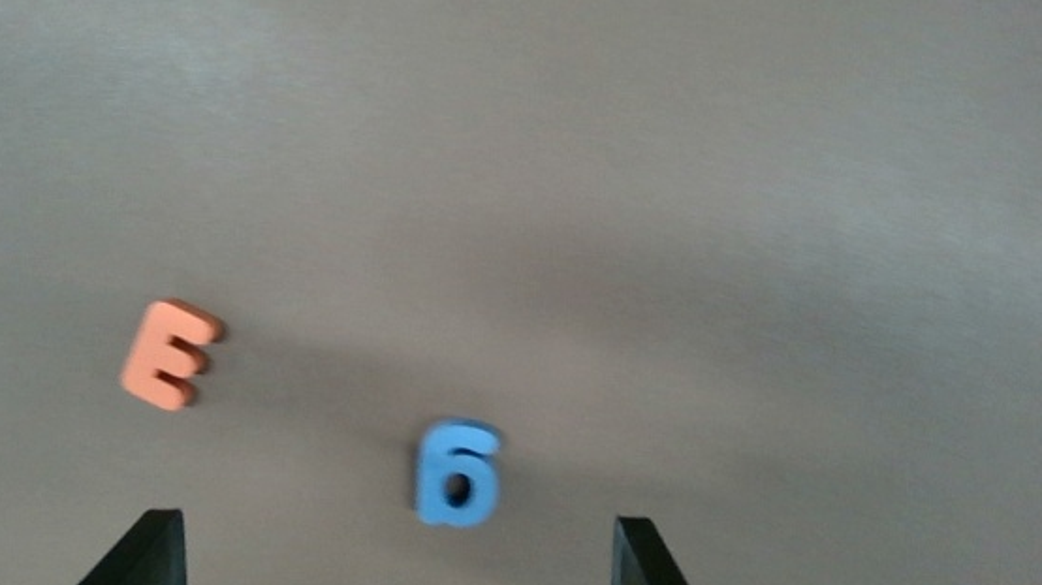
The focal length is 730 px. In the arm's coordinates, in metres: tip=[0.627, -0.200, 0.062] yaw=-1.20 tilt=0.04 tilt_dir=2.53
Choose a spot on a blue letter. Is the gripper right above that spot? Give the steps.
Blue letter: pixel (454, 474)
Going straight down, the gripper lands at: (419, 456)
Error right in the image ≈ 0.011 m
Error up in the image ≈ -0.008 m
Image right, in the arm's axes = (cos(yaw), sin(yaw)) = (cos(-1.20), sin(-1.20)) = (0.362, -0.932)
Image up, in the arm's axes = (-sin(yaw), cos(yaw)) = (0.932, 0.362)
Move = error right × image right + error up × image up = 0.011 × (0.362, -0.932) + (-0.008) × (0.932, 0.362) = (-0.003, -0.013) m
Goal = tip + move = (0.627, -0.200) + (-0.003, -0.013) = (0.624, -0.213) m
Distance to move = √((-0.003)² + (-0.013)²) = 0.013 m
Lined up (within 0.02 m)? 0.013 < 0.02, so yes
